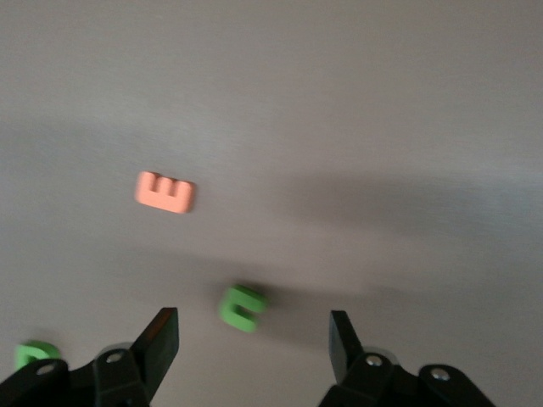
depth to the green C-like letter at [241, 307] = 21.2 centimetres
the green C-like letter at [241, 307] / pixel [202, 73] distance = 14.9 centimetres
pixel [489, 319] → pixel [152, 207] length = 22.2 centimetres
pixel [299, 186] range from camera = 20.1 centimetres
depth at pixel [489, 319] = 19.9 centimetres
